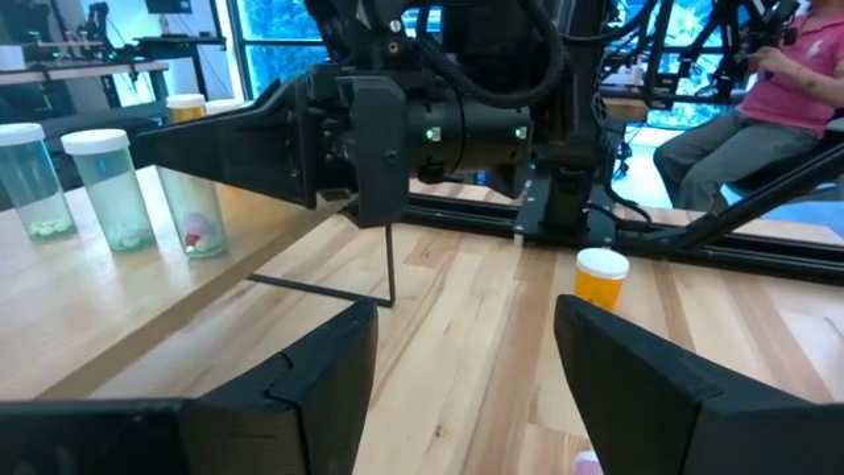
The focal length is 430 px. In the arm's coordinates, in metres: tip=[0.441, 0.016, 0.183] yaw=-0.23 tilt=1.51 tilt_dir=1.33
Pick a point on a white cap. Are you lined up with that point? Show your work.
White cap: at (92, 143)
Where the gripper would land if lowered straight down: below the image
Offset right in the image ≈ -0.174 m
Offset up in the image ≈ 0.117 m
Image right, in the arm's axes = (cos(yaw), sin(yaw)) = (cos(-0.23), sin(-0.23)) = (0.974, -0.228)
Image up, in the arm's axes = (-sin(yaw), cos(yaw)) = (0.228, 0.974)
Move = offset right × image right + offset up × image up = -0.174 × (0.974, -0.228) + 0.117 × (0.228, 0.974) = (-0.143, 0.154) m
Goal = tip + move = (0.441, 0.016) + (-0.143, 0.154) = (0.298, 0.170) m
Distance to move = √((-0.143)² + 0.154²) = 0.210 m
Lined up (within 0.02 m)? 0.210 ≥ 0.02, so no
